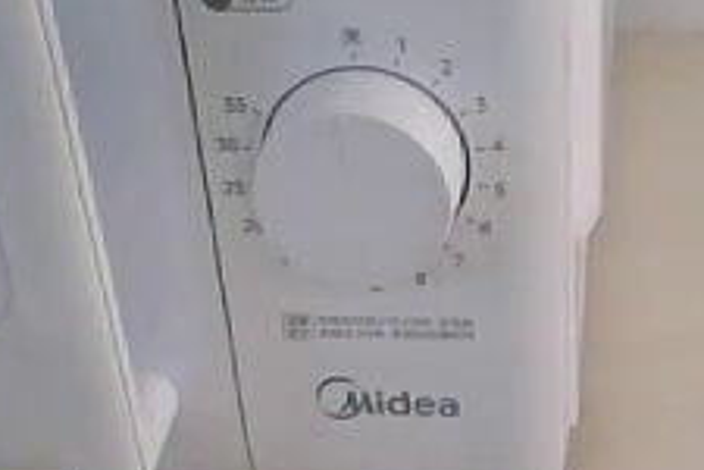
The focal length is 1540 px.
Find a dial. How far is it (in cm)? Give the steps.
Position in the image: (364, 183)
Edges: (324, 286), (394, 75)
Apparent size = √((394 − 324)² + (286 − 75)²) = 222 px
Physical size ≈ 5.0 cm
Depth = focal length × physical size / apparent size = 1540 × 5.0 / 222 = 34.7 cm
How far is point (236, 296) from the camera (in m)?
0.36
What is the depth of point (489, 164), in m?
0.33
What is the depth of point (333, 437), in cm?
38.2
